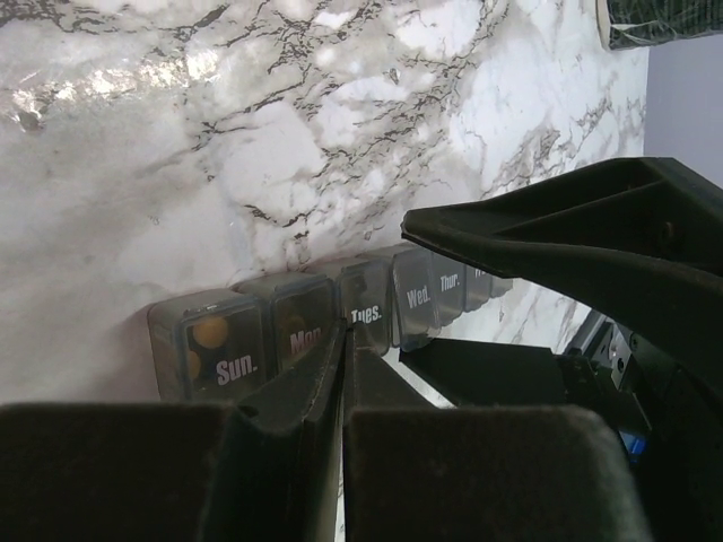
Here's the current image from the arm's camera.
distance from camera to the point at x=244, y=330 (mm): 124
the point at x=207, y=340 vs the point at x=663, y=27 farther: point at x=663, y=27
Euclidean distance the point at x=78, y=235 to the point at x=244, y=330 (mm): 48
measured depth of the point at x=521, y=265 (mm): 123
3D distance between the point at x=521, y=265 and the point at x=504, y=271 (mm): 6
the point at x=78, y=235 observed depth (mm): 111
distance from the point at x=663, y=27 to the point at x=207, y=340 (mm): 427
